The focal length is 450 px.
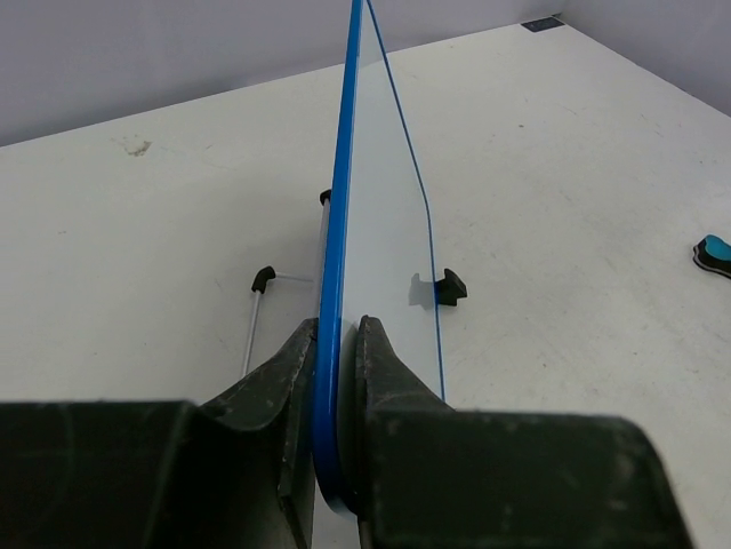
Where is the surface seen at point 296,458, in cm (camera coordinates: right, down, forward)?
(-1.2, 3.4, 8.6)

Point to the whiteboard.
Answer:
[383, 229]

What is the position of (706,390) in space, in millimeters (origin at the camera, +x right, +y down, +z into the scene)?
(305, 97, 387)

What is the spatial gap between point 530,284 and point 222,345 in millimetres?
286

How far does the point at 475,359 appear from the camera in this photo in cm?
36.6

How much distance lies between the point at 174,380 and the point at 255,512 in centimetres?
27.6

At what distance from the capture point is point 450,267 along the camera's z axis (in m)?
0.42

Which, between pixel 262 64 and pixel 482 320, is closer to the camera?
pixel 482 320

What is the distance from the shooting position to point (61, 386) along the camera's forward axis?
0.30 metres

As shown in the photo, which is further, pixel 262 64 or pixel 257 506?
pixel 262 64

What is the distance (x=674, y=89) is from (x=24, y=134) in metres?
0.94

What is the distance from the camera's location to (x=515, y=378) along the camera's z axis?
14.25 inches

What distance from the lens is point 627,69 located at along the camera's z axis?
77.5 centimetres

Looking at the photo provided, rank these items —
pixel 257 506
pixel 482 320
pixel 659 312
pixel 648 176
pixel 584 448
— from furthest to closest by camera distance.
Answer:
pixel 648 176, pixel 659 312, pixel 482 320, pixel 257 506, pixel 584 448

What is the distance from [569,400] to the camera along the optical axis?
358mm

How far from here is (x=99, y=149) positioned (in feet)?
1.43

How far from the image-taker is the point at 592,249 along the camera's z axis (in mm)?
472

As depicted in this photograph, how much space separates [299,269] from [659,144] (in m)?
0.57
